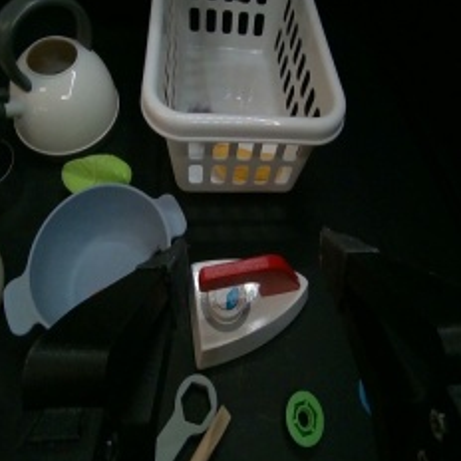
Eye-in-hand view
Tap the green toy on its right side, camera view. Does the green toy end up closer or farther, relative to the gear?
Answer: farther
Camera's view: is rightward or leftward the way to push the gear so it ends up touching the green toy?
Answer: leftward
